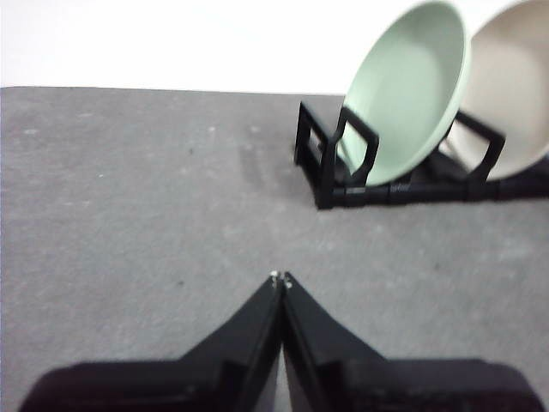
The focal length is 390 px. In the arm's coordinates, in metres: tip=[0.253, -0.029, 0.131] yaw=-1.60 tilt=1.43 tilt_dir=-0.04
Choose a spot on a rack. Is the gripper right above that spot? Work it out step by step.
Rack: at (343, 172)
Spot straight below the gripper: below the picture
Offset right in the picture ≈ 0.077 m
Offset up in the picture ≈ 0.289 m
Picture right, in the arm's axes = (cos(yaw), sin(yaw)) = (cos(-1.60), sin(-1.60)) = (-0.029, -1.000)
Picture up, in the arm's axes = (-sin(yaw), cos(yaw)) = (1.000, -0.029)
Move = offset right × picture right + offset up × picture up = 0.077 × (-0.029, -1.000) + 0.289 × (1.000, -0.029) = (0.287, -0.085) m
Goal = tip + move = (0.253, -0.029) + (0.287, -0.085) = (0.540, -0.114) m
Length of the move = √(0.287² + (-0.085)²) = 0.299 m
Lined up (within 0.02 m)? 0.299 ≥ 0.02, so no
